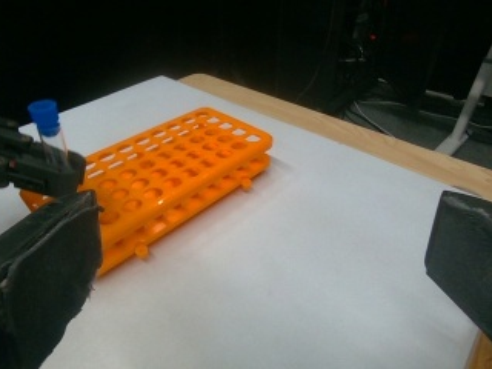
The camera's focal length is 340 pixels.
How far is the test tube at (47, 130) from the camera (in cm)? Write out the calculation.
Physical size ≈ 4.2 cm
Opposite edges: (40, 100), (56, 164)
Size in the image = √((56 − 40)² + (164 − 100)²) = 66 px
Depth = focal length × physical size ÷ size in the image = 340 × 4.2 ÷ 66 = 21.6 cm
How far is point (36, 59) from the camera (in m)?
0.97
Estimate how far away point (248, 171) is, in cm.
37.3
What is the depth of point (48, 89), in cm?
103.4
